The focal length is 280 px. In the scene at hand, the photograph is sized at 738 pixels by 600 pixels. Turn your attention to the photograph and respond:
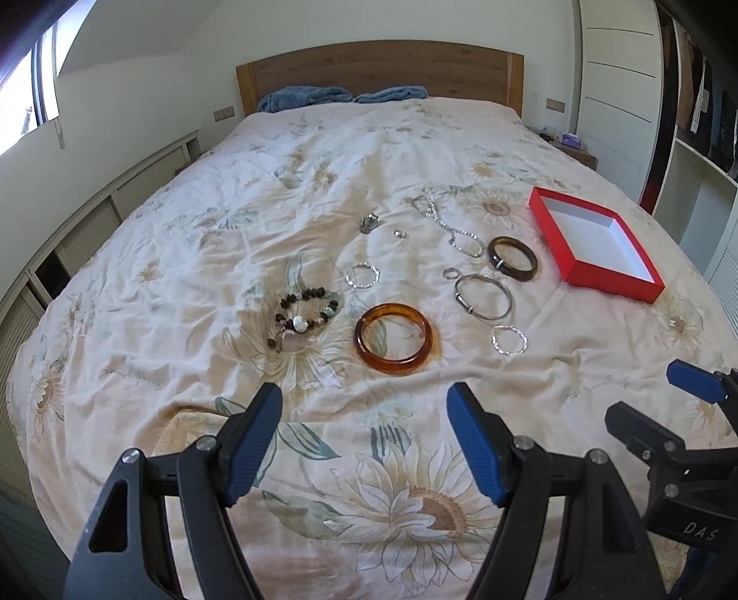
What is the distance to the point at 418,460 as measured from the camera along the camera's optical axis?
0.184 metres

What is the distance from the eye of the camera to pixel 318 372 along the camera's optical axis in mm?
249

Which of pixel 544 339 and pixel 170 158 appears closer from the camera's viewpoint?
pixel 544 339

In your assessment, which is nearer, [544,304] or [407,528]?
[407,528]

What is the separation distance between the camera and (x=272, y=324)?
0.286m

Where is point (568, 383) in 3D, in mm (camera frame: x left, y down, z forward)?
(-195, 69, 214)

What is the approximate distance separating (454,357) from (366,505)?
14.9cm

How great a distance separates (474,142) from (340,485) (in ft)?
3.191

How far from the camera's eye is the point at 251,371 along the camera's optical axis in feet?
0.787

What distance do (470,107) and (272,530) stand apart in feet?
5.393

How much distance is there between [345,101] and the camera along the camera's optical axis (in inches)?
48.70

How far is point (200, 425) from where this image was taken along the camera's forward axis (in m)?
0.183

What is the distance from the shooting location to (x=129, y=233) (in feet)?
1.818

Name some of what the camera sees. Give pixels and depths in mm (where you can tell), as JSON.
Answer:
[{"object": "empty red box", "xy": [595, 242], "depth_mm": 356}, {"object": "beaded bracelet", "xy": [304, 314]}, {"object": "floral bedspread", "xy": [323, 184]}, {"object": "wardrobe", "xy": [618, 92]}, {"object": "nightstand", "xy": [574, 147], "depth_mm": 1266}, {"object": "amber bangle", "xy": [393, 339]}]

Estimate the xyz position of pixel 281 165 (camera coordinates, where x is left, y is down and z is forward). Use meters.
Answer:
(0.214, -0.371, 0.630)

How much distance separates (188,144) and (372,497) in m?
2.327

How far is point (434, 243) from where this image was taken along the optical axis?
376 millimetres

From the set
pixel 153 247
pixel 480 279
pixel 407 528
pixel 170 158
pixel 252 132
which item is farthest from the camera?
pixel 170 158
